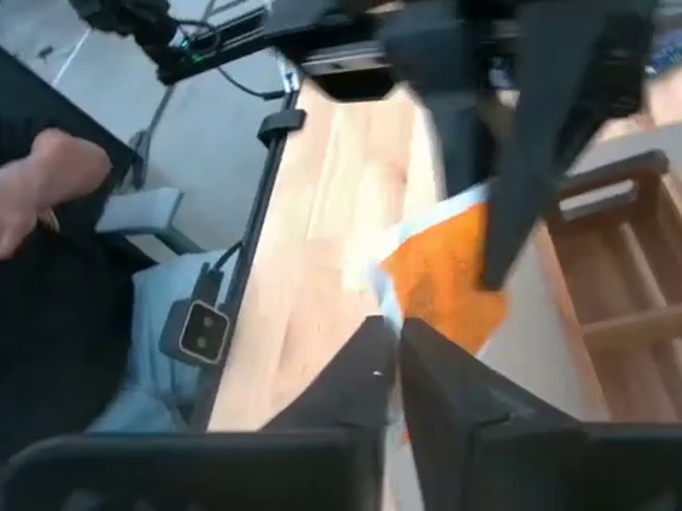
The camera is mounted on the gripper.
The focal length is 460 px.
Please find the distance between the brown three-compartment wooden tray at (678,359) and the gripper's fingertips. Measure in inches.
8.2 inches
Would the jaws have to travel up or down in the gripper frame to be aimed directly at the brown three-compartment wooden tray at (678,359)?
down
